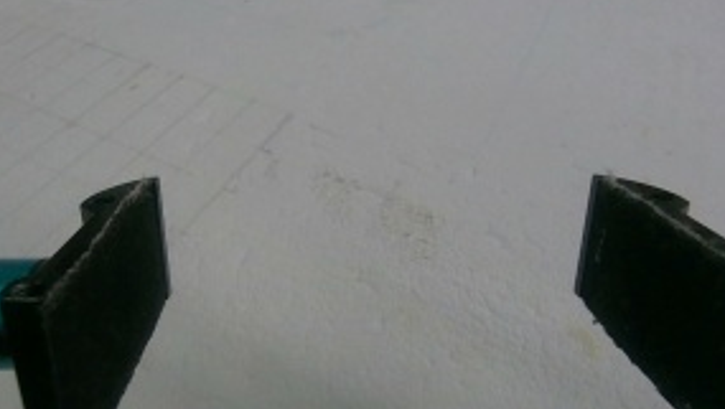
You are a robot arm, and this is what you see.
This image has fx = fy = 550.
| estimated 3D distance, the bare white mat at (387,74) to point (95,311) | 7.6 inches |
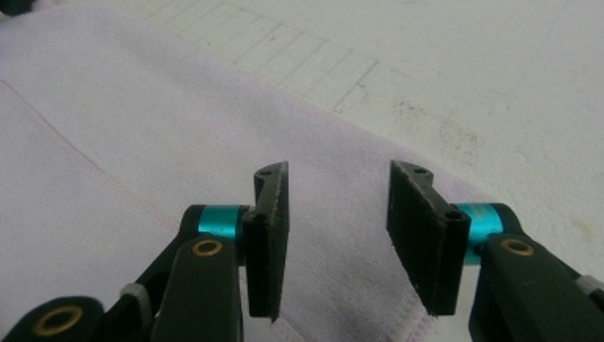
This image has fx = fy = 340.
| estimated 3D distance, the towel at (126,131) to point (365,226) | 5.6 inches |
